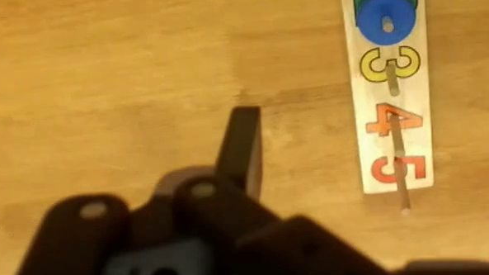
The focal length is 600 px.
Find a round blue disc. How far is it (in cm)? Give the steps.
Location: (385, 10)
Opposite edges: (357, 16), (416, 16)
Size in pixels = 416 − 357 = 59 px
Physical size ≈ 3.8 cm
Distance = focal length × physical size ÷ size in pixels = 600 × 3.8 ÷ 59 = 38.6 cm
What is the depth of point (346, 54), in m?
0.426
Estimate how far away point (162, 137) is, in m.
0.459
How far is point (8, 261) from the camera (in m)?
0.518
